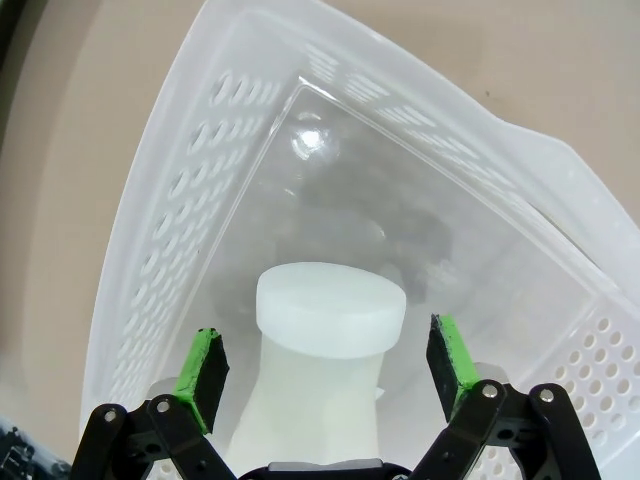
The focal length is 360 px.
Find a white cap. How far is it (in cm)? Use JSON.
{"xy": [325, 310], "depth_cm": 11.0}
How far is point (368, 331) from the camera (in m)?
0.109
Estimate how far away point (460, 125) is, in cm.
6.2
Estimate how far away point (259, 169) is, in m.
0.137
